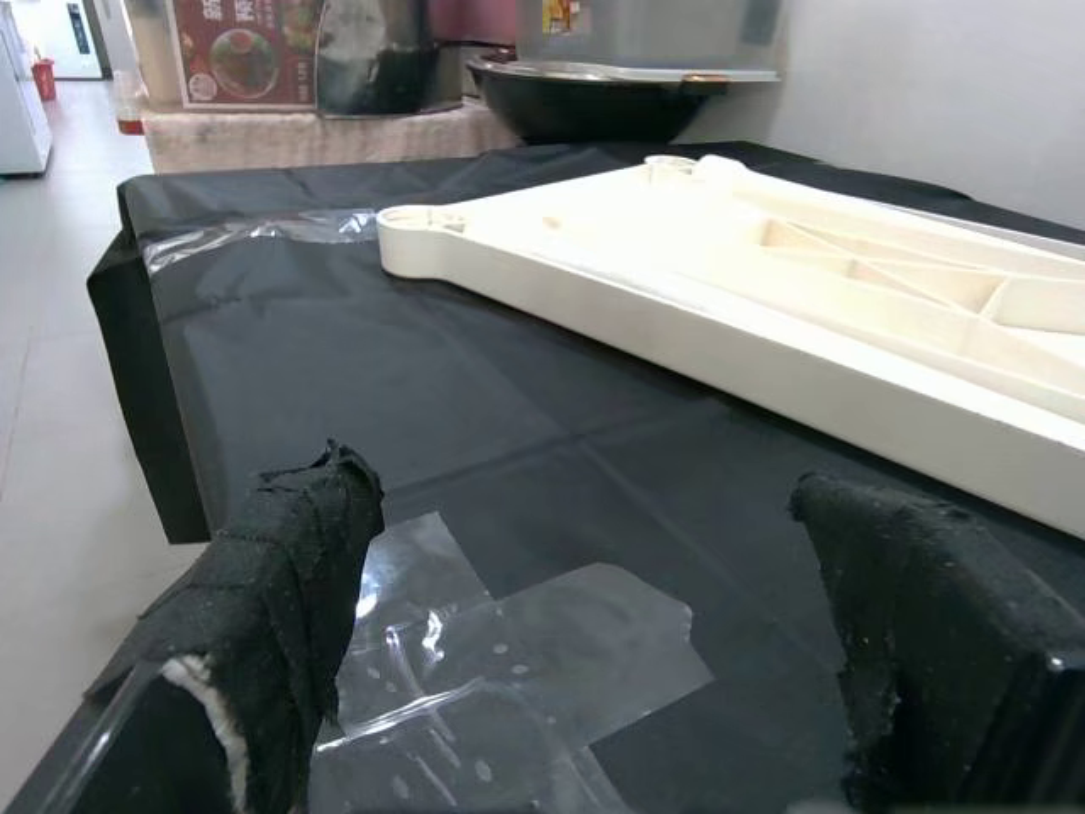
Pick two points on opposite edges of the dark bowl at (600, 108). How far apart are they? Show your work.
Physical size ≈ 26.4 cm
Edge pixels: (482, 96), (691, 118)
Size in pixels = √((691 - 482)² + (118 - 96)²) = 210 px
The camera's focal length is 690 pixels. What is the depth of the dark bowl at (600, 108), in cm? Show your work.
Distance from the camera = focal length × physical size / size in pixels = 690 × 26.4 / 210 = 86.7 cm
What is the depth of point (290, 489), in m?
0.083
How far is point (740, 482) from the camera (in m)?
0.279
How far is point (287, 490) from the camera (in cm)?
8.3
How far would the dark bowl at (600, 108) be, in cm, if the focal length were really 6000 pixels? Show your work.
Distance from the camera = focal length × physical size / size in pixels = 6000 × 26.4 / 210 = 754.3 cm
